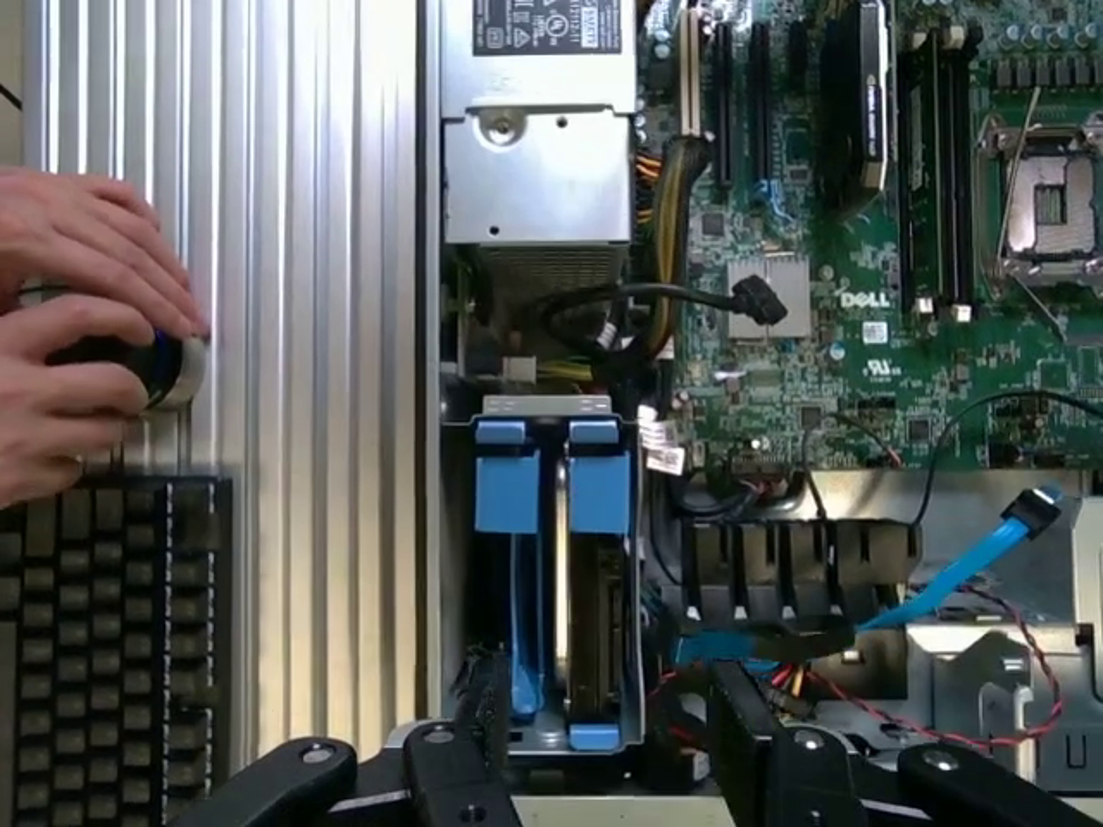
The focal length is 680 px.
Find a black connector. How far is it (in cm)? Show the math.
Location: (1036, 509)
Opposite edges: (1017, 497), (1047, 527)
Size in the image = sqrt((1047 - 1017)^2 + (527 - 497)^2) = 42 px
True size ≈ 1.5 cm
Depth = focal length * true size / size in the image = 680 * 1.5 / 42 = 24.3 cm
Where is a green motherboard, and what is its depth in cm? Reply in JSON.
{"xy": [874, 345], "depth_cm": 37.0}
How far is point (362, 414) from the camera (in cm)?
39.8
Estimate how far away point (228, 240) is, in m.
0.403
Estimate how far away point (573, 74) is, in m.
0.228
